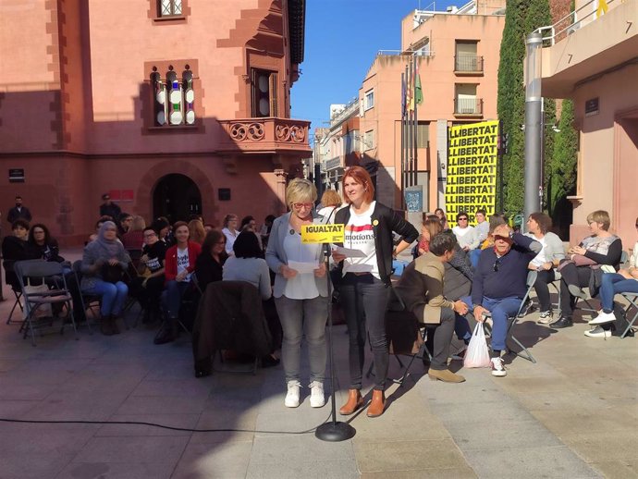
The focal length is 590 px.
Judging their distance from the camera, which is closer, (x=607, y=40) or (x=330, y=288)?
(x=330, y=288)

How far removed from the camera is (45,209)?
18031 millimetres

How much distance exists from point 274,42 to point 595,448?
17042mm

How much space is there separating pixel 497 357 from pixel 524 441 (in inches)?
64.2

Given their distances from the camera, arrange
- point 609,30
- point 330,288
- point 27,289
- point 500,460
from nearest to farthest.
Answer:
1. point 500,460
2. point 330,288
3. point 27,289
4. point 609,30

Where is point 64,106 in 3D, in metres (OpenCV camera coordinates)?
(-7.60, -3.96, 17.56)

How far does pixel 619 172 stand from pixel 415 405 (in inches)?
386

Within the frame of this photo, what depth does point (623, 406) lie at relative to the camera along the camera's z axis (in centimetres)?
468

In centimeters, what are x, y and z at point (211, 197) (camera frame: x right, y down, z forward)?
(-343, -134, 1873)

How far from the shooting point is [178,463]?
384 centimetres

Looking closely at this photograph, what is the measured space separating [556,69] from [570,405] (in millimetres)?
10453

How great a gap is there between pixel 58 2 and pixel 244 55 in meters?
5.67

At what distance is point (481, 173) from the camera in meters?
12.1

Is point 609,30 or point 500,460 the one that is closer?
point 500,460

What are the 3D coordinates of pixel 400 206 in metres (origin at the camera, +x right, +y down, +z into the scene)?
(5.65, -2.27, 40.69)

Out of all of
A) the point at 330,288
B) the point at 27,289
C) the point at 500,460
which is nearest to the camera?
the point at 500,460

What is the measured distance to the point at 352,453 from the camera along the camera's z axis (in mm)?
3926

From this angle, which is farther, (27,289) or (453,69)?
(453,69)

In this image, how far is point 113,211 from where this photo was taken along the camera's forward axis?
16.5 meters

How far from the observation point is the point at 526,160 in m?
10.3

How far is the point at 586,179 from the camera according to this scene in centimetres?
1393

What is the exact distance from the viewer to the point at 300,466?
3.75 m

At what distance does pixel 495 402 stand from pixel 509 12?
23.8 metres
